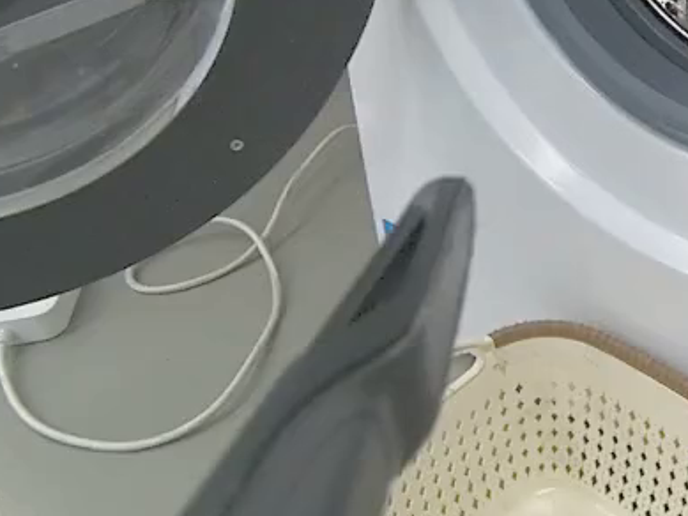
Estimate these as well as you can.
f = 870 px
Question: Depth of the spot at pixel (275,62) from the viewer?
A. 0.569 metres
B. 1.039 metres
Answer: A

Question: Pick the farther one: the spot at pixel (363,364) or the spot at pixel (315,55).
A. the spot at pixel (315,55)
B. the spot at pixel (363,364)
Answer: A

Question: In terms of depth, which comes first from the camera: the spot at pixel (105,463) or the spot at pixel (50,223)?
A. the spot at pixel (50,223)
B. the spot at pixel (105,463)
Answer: A

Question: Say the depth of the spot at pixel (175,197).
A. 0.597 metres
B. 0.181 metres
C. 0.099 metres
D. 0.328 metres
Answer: A

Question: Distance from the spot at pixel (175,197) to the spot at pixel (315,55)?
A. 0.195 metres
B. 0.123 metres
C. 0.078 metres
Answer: B

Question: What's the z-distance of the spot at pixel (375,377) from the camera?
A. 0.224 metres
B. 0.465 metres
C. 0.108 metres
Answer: C

